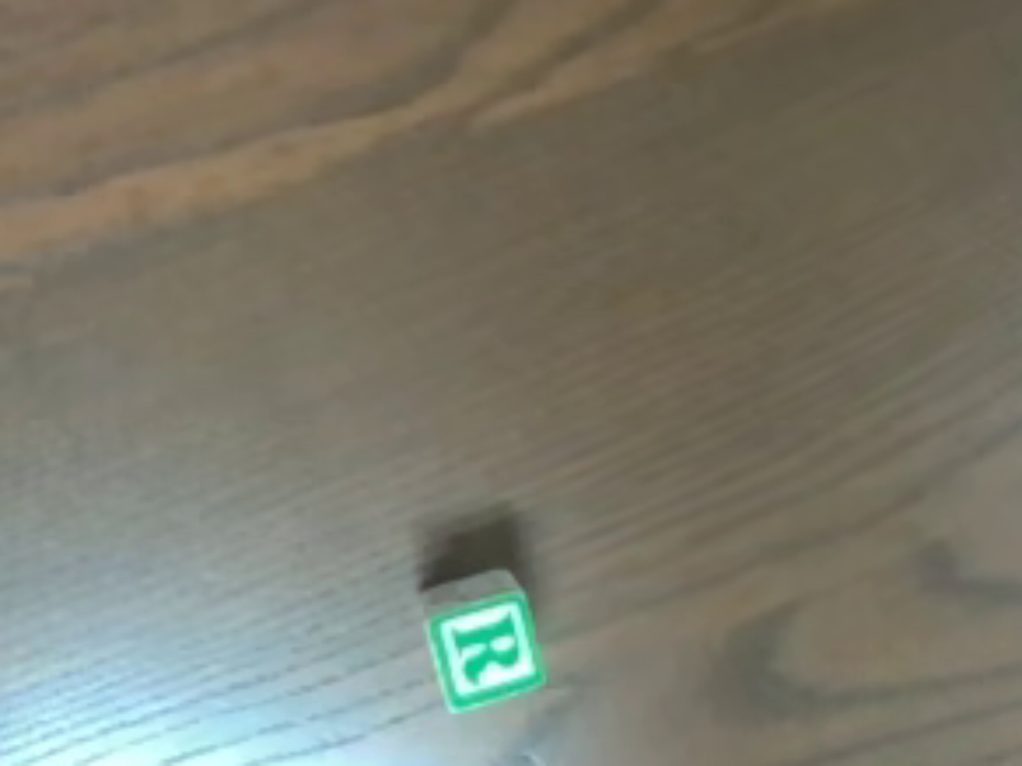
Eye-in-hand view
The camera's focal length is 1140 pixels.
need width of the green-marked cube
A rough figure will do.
29 mm
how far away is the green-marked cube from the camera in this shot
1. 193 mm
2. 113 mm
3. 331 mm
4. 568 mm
3
